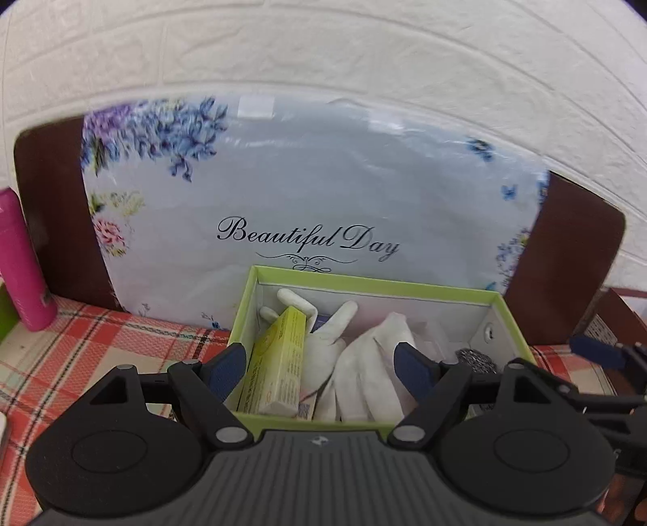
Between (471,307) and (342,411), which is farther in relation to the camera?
(471,307)

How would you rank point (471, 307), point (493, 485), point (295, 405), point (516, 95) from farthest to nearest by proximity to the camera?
1. point (471, 307)
2. point (516, 95)
3. point (295, 405)
4. point (493, 485)

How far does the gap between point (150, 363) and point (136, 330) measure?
59 mm

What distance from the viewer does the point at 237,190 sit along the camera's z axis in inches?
9.86

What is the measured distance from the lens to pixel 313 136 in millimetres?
226

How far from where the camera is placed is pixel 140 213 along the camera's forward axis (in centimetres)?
25.8

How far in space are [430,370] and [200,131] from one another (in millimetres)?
242

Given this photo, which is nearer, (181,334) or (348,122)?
(348,122)

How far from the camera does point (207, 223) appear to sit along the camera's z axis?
26.8 cm

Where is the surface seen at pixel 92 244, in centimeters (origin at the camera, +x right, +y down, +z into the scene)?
(-26.8, -3.5, 28.0)

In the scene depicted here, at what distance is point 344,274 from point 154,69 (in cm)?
28.1

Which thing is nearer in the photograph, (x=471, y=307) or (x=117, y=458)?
(x=117, y=458)

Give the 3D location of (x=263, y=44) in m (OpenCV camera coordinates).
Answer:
(-0.047, -0.195, 0.198)

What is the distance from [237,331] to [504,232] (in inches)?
10.90

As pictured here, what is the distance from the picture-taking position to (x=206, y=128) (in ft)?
0.72

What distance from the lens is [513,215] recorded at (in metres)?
0.26

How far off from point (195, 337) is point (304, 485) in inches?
12.45

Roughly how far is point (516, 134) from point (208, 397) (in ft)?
1.08

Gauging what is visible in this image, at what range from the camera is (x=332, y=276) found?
29.7cm

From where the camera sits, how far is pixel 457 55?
0.20 meters

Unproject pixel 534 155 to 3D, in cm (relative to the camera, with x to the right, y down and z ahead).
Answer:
(22.8, -12.6, 24.0)

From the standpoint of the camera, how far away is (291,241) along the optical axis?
0.28m

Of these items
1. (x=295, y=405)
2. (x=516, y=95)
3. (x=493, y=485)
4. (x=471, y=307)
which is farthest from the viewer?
(x=471, y=307)
